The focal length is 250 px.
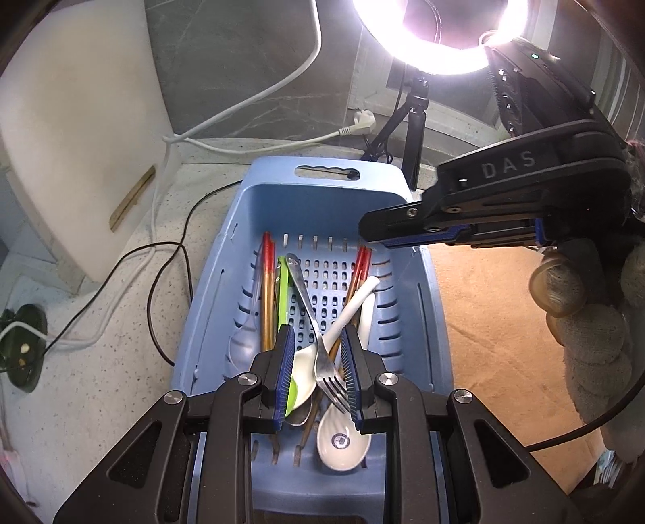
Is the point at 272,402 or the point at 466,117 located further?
the point at 466,117

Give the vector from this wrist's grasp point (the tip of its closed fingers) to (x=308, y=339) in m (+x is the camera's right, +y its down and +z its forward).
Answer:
(-0.009, 0.032, 0.096)

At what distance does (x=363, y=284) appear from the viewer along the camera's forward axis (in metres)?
0.246

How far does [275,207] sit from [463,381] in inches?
10.34

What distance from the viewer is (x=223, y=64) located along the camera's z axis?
259 mm

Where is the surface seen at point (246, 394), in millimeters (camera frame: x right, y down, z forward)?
(-23, 41, 72)

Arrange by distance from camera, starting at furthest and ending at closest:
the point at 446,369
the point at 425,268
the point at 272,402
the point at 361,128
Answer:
1. the point at 361,128
2. the point at 425,268
3. the point at 446,369
4. the point at 272,402

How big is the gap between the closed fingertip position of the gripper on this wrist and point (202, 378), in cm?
9.7

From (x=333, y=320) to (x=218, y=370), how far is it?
118 mm

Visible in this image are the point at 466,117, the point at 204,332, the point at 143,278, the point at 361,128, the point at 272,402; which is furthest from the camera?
the point at 466,117

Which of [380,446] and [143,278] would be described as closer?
[380,446]

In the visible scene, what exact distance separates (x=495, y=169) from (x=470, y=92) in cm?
55.1

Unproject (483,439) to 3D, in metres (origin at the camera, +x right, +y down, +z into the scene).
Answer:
(0.050, 0.052, 0.049)

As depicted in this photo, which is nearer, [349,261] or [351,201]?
[351,201]

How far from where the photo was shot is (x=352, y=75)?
28.2 cm

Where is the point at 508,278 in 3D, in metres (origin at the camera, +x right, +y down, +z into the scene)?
(0.262, 0.014, 0.269)

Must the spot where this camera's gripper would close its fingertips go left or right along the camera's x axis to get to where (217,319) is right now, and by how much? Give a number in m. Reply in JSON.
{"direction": "left", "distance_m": 0.080}

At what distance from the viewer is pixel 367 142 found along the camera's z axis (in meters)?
0.354

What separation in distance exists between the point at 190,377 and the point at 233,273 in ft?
0.344

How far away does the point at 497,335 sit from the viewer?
21.7cm

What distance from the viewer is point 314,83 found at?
0.297 meters

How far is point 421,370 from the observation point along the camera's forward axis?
0.539ft

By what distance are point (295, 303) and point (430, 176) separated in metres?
0.344

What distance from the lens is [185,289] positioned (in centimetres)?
25.0

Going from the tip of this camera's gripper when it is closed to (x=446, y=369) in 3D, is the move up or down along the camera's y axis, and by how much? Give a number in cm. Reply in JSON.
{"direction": "down", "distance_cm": 3.3}

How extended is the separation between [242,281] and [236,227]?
54 mm

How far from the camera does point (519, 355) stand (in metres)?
0.203
